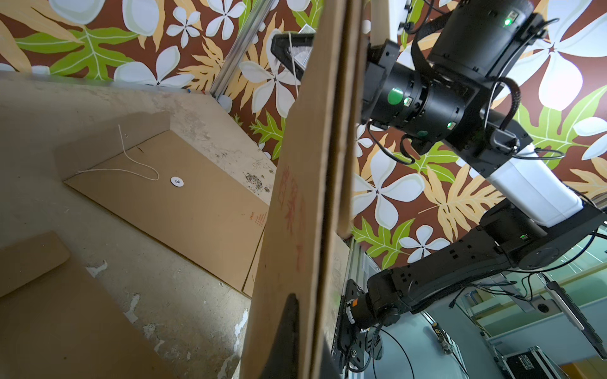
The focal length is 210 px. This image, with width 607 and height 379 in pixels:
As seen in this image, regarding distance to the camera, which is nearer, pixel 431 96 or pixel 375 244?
pixel 431 96

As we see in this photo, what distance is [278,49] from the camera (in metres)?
0.204

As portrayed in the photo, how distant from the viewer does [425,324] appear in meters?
0.772

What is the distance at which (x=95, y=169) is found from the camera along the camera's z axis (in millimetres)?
332

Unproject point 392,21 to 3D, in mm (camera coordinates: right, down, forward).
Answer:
(78, -133, 183)

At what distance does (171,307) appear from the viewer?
29.4 centimetres

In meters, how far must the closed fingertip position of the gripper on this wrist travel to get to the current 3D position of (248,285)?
0.332

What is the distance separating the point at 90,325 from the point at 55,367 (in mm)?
35

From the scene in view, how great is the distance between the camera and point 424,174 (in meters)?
0.659

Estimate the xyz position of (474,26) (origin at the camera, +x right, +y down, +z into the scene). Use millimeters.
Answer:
(147, -128, 181)

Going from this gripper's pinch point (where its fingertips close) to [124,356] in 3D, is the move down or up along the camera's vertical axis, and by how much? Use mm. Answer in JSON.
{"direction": "down", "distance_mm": 125}

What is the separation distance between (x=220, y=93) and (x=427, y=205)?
821 millimetres

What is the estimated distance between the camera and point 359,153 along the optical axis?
2.330 ft

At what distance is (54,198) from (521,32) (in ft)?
1.767

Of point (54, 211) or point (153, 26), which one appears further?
point (153, 26)

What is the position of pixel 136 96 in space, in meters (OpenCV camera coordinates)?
(-0.388, -0.199, 0.500)

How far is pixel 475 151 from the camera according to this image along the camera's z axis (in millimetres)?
226

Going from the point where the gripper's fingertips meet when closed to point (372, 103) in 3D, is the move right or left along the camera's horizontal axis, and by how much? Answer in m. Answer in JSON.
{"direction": "right", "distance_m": 0.062}

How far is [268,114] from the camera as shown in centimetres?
78.4

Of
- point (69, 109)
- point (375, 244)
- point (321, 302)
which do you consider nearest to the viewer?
point (321, 302)

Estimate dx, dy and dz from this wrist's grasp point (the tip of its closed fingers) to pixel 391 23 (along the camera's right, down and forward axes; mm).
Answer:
(77, -182, 88)

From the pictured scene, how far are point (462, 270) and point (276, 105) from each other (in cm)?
67.8

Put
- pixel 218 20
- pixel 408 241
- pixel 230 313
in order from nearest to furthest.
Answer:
pixel 230 313 < pixel 218 20 < pixel 408 241

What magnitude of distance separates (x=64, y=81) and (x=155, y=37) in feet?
0.670

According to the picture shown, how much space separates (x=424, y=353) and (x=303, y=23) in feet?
3.374

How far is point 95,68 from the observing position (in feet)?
1.505

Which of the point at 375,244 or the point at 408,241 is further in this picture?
the point at 375,244
